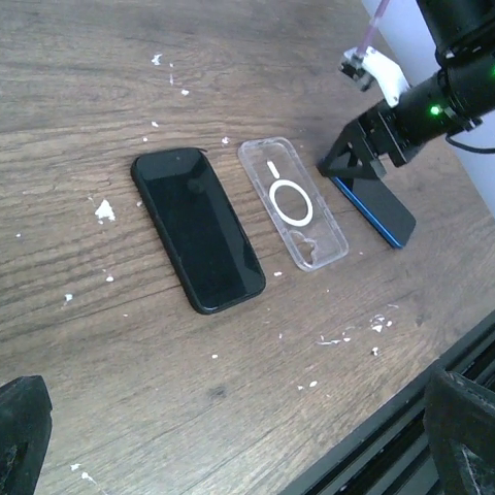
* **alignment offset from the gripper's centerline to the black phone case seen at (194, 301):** Left 0.033 m / down 0.103 m.
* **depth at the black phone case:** 0.327 m.
